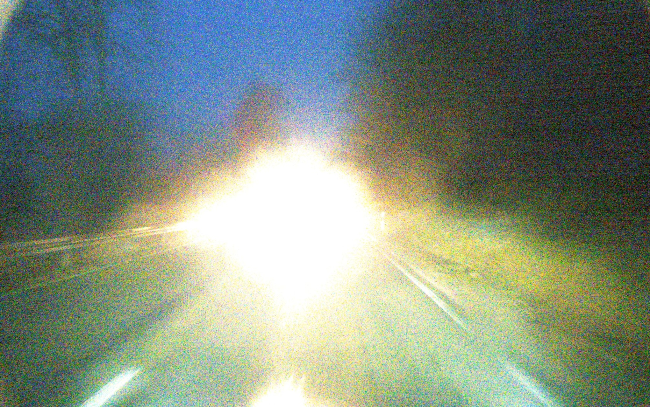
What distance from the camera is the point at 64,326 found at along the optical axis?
6.88 meters

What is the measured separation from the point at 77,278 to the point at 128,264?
2765mm

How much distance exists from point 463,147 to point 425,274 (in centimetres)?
1683

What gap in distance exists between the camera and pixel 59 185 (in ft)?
74.1

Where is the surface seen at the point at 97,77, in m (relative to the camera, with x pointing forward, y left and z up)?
(23.65, 9.51, 5.00)

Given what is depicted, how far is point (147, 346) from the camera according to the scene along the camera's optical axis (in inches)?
240

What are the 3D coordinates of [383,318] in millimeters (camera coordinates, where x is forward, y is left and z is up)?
(7599, -790, -1472)

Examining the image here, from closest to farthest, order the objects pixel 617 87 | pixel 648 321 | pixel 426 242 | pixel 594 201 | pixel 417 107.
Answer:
pixel 648 321, pixel 617 87, pixel 594 201, pixel 426 242, pixel 417 107

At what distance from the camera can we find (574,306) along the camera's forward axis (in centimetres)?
751

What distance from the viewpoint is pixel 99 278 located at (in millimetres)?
11671

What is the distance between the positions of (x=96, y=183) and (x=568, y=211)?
17771 mm

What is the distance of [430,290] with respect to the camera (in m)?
9.93

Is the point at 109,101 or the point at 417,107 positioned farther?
the point at 417,107

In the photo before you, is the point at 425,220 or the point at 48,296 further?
the point at 425,220

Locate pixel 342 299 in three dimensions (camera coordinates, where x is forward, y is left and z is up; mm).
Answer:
(8789, -281, -1426)

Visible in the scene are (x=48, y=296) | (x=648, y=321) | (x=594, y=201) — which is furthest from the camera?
(x=594, y=201)

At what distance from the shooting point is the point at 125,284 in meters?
10.3

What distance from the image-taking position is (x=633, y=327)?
6182mm

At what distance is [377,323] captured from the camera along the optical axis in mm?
7225

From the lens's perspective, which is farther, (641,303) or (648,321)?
(641,303)

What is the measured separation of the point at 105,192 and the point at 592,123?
60.2ft

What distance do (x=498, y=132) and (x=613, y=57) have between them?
9.82m

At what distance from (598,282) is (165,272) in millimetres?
8634
